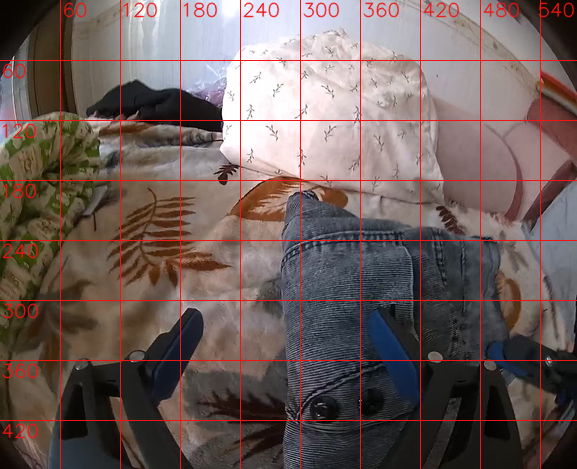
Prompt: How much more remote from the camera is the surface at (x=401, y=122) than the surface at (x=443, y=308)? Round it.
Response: Roughly 0.14 m.

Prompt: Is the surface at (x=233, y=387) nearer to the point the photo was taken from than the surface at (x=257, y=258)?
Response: Yes.

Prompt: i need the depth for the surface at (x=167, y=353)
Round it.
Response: Roughly 0.07 m.

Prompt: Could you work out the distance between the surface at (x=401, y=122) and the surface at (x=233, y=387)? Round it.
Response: Roughly 0.38 m.

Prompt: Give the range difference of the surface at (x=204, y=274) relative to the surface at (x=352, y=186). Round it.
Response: Roughly -0.12 m.

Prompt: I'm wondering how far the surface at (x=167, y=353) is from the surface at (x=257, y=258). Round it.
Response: Roughly 0.15 m.

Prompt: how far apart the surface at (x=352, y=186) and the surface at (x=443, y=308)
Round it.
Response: Roughly 0.23 m.

